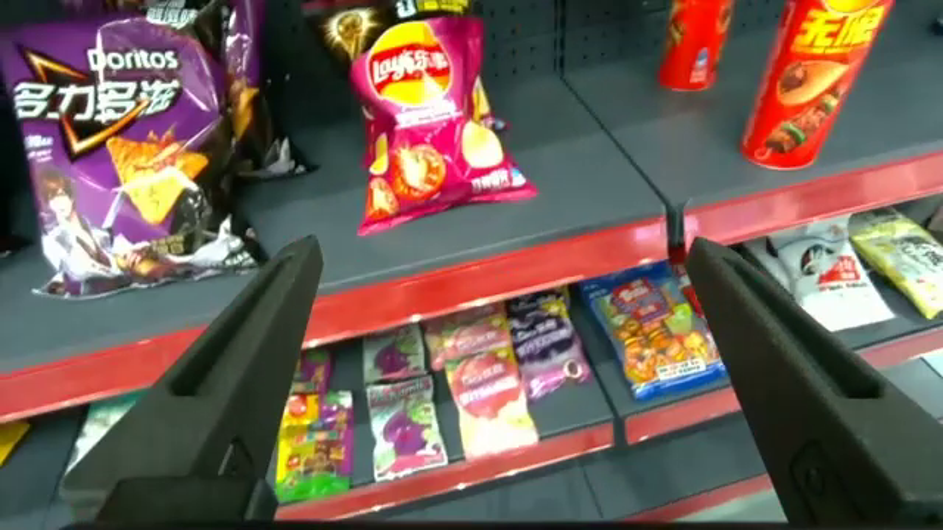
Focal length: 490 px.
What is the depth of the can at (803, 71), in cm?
40.5
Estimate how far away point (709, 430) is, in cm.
111.3
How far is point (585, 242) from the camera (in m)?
0.43
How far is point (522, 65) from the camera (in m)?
0.62
